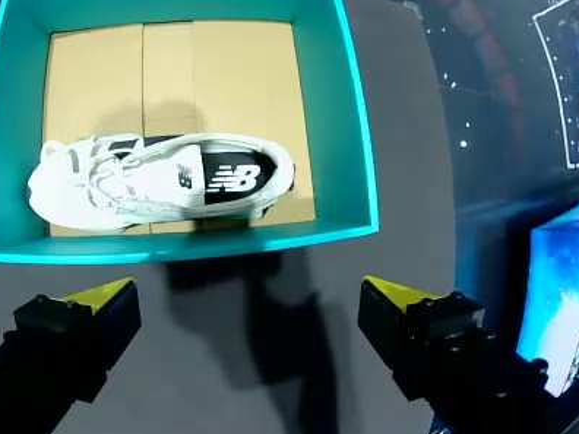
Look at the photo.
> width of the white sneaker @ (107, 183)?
2.9 inches.
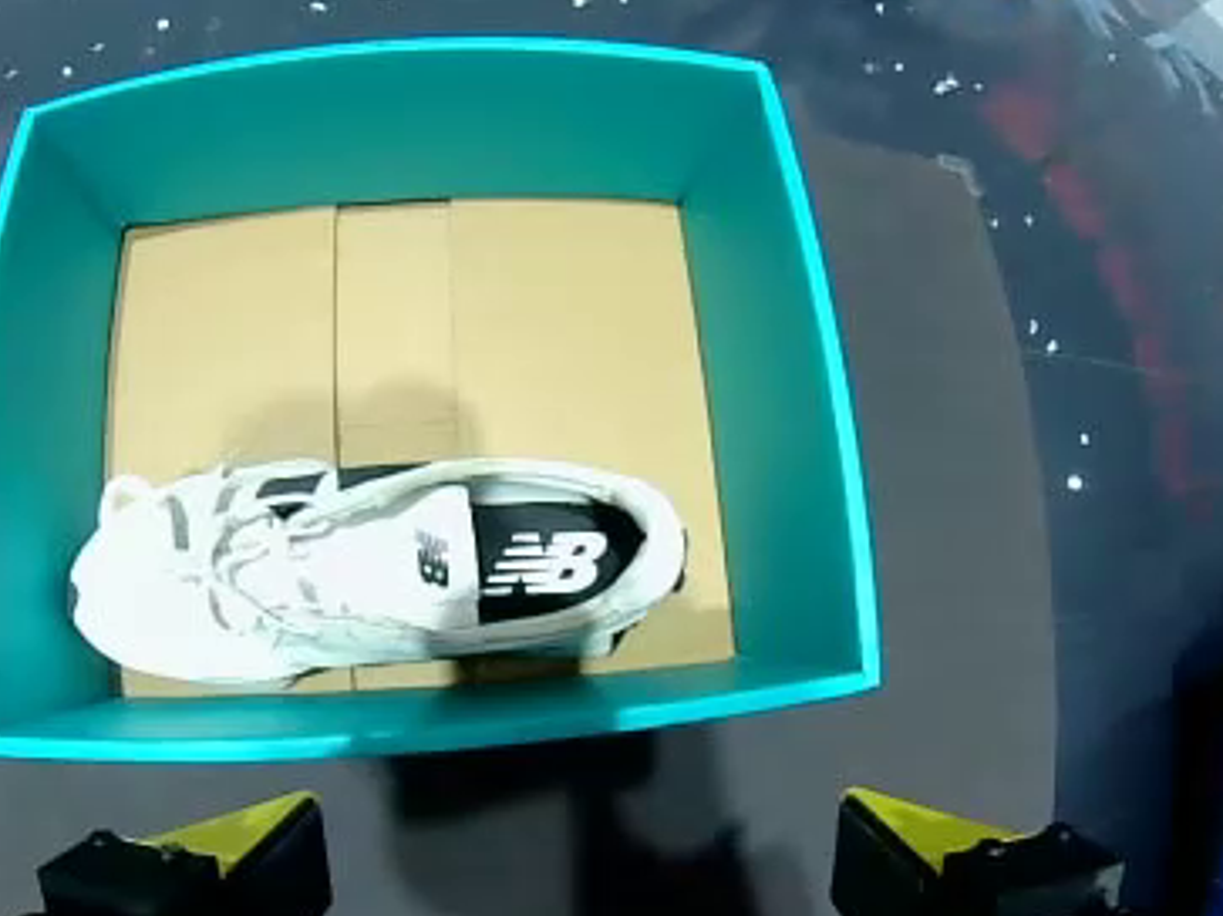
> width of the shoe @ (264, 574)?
3.0 inches.
